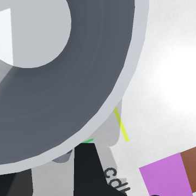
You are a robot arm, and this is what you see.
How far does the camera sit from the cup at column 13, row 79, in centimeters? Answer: About 10.1 centimeters from the camera.
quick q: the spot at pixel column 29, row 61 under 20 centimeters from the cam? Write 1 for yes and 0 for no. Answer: 1
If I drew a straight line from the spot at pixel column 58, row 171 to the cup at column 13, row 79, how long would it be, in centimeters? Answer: The distance is about 7.5 centimeters.
